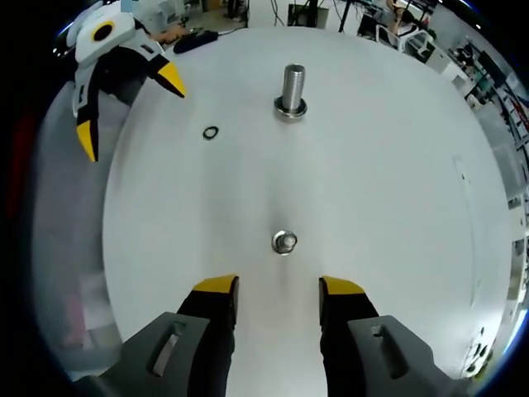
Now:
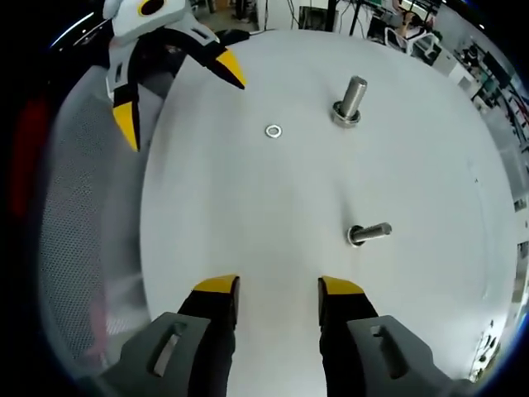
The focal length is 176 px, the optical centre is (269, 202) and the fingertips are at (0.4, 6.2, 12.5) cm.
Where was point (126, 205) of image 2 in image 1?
[93, 210]
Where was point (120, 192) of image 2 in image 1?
[88, 199]
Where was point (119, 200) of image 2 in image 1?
[87, 206]
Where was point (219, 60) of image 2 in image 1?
[160, 73]
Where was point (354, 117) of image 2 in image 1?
[299, 110]
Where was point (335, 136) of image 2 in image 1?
[278, 133]
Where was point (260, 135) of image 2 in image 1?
[199, 137]
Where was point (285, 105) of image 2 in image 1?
[229, 105]
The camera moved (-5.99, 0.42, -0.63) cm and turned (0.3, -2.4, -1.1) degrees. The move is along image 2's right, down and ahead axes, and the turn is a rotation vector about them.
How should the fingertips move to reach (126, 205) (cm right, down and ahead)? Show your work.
Match in image 1: (93, 210)
Lens distortion: too large to triangulate
Estimated depth ≈ 17.8 cm
Right of the camera ≈ -19.3 cm
Down from the camera ≈ 0.5 cm
Offset = (right, down, depth) - fingertips = (-19.3, 0.5, 17.8) - (0.4, 6.2, 12.5) = (-19.7, -5.7, 5.3) cm
Between the fingers? no
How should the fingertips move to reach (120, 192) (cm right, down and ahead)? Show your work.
Match in image 1: (88, 199)
Lens distortion: too large to triangulate
Estimated depth ≈ 17.1 cm
Right of the camera ≈ -19.9 cm
Down from the camera ≈ -1.3 cm
Offset = (right, down, depth) - fingertips = (-19.9, -1.3, 17.1) - (0.4, 6.2, 12.5) = (-20.3, -7.5, 4.6) cm
Between the fingers? no
